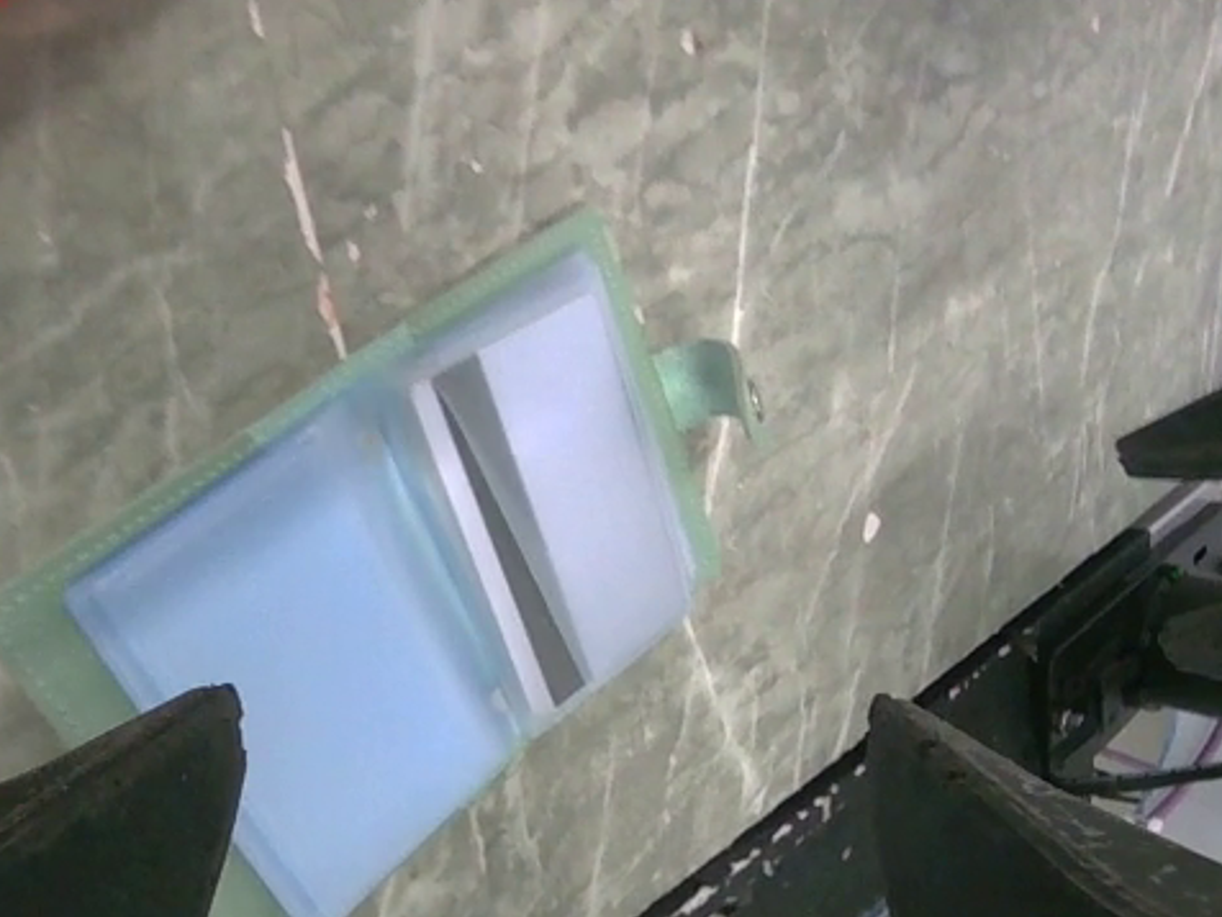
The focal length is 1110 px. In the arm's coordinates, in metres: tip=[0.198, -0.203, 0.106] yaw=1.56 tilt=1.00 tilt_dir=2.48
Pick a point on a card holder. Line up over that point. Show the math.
Card holder: at (427, 553)
Going straight down, the gripper lands at: (258, 623)
Error right in the image ≈ 0.039 m
Error up in the image ≈ 0.010 m
Image right, in the arm's axes = (cos(yaw), sin(yaw)) = (cos(1.56), sin(1.56)) = (0.011, 1.000)
Image up, in the arm's axes = (-sin(yaw), cos(yaw)) = (-1.000, 0.011)
Move = error right × image right + error up × image up = 0.039 × (0.011, 1.000) + 0.010 × (-1.000, 0.011) = (-0.010, 0.039) m
Target = tip + move = (0.198, -0.203) + (-0.010, 0.039) = (0.188, -0.164) m
Length of the move = √((-0.010)² + 0.039²) = 0.040 m
Lined up before moving (within 0.02 m)? 0.040 ≥ 0.02, so no
